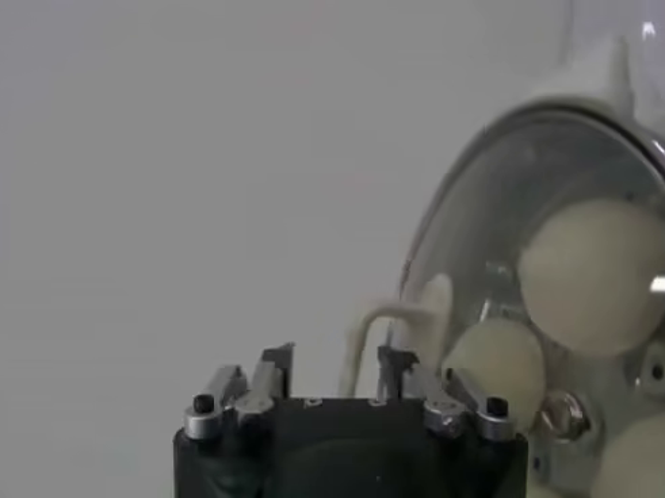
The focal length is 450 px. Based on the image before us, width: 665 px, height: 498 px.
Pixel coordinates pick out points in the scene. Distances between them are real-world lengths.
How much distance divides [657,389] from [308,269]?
1.214 ft

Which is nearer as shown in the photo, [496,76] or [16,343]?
[16,343]

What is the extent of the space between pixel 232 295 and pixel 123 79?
27.4 centimetres

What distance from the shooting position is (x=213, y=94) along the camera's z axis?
0.51 m

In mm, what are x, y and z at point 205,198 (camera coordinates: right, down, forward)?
(-148, -59, 511)

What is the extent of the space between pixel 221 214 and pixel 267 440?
0.40 m

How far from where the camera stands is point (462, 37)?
0.55 metres

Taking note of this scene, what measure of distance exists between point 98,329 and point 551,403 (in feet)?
1.50

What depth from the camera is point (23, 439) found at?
0.48 meters

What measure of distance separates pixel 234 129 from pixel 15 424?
41.4 cm

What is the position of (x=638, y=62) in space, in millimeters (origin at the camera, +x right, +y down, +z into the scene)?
(331, -202, 494)

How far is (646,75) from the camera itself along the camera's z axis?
0.48 m

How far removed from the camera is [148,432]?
0.50m

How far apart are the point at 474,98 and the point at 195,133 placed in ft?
1.12

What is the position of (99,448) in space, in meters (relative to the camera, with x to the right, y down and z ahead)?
(-0.266, 0.228, 0.493)

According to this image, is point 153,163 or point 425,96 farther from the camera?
point 425,96

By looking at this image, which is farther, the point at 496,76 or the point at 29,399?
the point at 496,76

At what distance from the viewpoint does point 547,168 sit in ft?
0.84

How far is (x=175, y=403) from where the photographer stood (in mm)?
507

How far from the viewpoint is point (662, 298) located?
0.21 meters

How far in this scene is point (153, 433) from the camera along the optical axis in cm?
50.3
